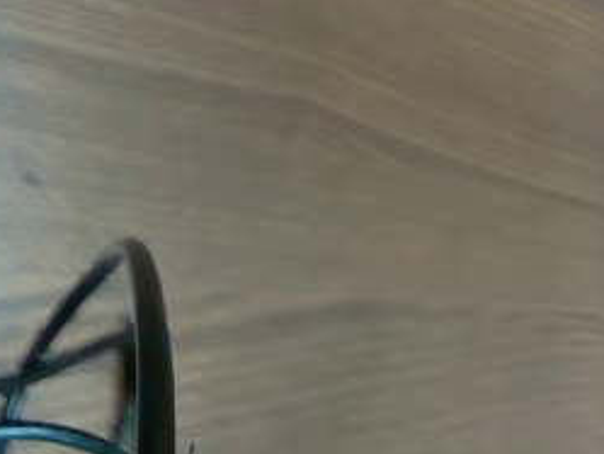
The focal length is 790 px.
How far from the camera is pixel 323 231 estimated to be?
41.6 cm

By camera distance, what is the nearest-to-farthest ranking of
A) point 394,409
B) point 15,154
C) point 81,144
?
point 15,154 < point 81,144 < point 394,409

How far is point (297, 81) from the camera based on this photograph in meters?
0.415

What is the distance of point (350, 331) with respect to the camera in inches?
16.64

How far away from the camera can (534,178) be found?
583 millimetres

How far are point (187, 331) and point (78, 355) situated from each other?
0.057 m

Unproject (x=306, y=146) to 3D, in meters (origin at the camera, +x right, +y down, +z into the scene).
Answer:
(0.001, -0.041, 0.414)

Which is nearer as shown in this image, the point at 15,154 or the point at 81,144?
the point at 15,154

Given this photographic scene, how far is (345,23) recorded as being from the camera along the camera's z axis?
449mm

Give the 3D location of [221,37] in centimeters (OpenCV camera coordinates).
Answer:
(-3.9, -9.0, 37.9)

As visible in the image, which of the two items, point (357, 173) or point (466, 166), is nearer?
point (357, 173)

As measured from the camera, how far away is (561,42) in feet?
2.088

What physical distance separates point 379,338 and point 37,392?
0.680ft

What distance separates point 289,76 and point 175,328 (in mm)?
149

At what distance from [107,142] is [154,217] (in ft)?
0.125

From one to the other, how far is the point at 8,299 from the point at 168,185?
0.093 m

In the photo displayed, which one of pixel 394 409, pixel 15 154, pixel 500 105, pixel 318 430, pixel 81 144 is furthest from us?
pixel 500 105

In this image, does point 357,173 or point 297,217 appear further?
point 357,173

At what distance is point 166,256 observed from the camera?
1.112 ft

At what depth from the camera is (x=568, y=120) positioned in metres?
0.629

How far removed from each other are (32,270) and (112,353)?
4.9cm

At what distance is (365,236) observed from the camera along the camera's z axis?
0.440 m

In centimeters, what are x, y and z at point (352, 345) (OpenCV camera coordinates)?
(2.5, 6.3, 42.3)
